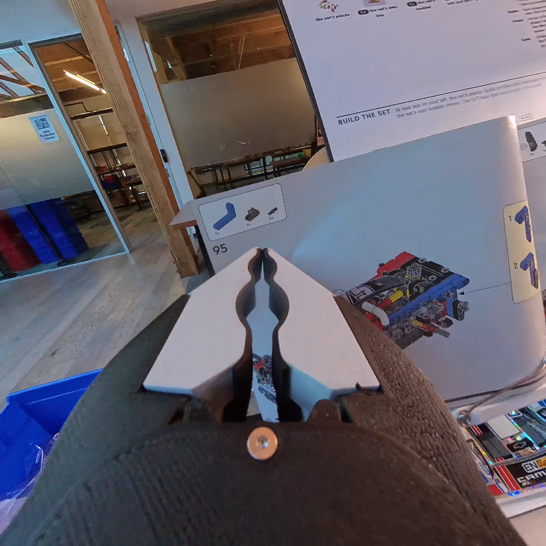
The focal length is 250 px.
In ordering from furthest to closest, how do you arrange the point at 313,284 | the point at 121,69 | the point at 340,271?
the point at 121,69 → the point at 340,271 → the point at 313,284

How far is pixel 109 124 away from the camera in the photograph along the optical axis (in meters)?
3.77

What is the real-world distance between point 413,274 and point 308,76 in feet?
0.56

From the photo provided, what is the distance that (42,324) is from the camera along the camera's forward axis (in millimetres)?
2165

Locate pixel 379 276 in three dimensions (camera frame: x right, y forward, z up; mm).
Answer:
(75, 178, -3)

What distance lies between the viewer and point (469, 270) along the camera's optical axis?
0.18 meters

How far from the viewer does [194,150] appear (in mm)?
3279

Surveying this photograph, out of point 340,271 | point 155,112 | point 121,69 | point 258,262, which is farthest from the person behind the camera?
point 155,112

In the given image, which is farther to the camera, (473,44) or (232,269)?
(473,44)

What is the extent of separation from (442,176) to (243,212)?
0.13 meters

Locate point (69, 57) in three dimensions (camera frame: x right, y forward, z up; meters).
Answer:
(-2.514, 2.981, 2.664)

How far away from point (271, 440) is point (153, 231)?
4.81 metres

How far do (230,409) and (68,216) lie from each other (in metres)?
4.58

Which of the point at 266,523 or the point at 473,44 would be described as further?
the point at 473,44

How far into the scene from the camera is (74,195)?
331.2 cm

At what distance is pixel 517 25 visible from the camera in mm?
223

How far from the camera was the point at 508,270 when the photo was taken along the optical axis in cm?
17.7

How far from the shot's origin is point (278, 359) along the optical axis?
7.5 centimetres

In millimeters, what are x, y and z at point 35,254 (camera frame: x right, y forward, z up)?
(-3657, 3674, 287)

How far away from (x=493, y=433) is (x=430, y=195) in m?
0.32

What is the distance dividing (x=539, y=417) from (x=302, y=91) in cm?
387.6

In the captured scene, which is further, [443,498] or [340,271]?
[340,271]

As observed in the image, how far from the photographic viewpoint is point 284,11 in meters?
0.20
